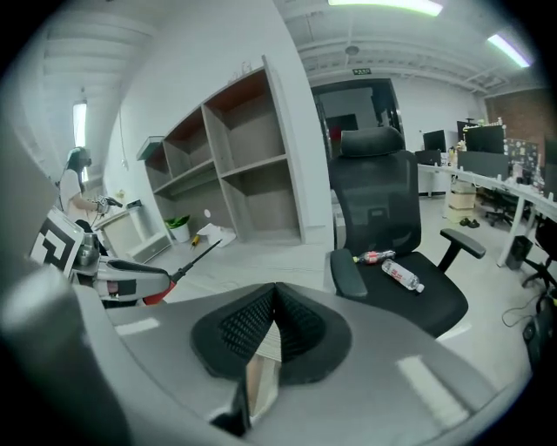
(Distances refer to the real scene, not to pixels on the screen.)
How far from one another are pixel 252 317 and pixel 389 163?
0.837 m

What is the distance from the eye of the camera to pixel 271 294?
96mm

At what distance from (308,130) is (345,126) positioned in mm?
3188

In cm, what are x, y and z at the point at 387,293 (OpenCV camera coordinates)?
(44.9, 30.6, 39.7)

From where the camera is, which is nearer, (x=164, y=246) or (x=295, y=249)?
(x=295, y=249)

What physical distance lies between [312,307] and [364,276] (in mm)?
646

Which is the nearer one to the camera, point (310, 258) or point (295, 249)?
point (310, 258)

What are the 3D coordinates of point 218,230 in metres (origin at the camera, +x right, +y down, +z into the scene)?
(-0.254, 0.052, 0.543)

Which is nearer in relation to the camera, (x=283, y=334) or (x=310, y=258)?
(x=283, y=334)

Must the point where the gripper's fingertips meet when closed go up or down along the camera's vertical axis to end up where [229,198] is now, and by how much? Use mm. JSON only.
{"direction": "up", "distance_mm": 127}

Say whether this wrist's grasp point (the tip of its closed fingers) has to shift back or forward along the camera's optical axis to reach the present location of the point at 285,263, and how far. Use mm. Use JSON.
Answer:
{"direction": "forward", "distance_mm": 245}

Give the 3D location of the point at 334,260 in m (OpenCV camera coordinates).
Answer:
(0.207, 0.153, 0.439)

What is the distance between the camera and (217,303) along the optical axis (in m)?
0.068

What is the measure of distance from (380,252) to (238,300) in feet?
2.588

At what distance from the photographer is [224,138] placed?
1.481ft

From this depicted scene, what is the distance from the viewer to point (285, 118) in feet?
1.063

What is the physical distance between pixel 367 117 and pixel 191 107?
11.680 ft

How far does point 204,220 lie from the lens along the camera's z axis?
0.741 meters

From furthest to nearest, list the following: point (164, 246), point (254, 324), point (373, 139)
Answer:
point (164, 246), point (373, 139), point (254, 324)

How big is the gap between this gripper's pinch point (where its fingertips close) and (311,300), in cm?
4.2

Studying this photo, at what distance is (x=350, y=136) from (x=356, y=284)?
0.673 meters

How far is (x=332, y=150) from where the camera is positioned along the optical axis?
2.822 meters

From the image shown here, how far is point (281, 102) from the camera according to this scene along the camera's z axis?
30.5 centimetres

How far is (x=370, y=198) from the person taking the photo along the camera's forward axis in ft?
1.921

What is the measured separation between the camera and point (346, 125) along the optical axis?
2.505 m

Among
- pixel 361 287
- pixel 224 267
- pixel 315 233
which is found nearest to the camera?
pixel 361 287

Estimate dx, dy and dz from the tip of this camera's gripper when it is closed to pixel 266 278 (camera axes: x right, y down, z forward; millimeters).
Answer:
(-18, 97, 206)
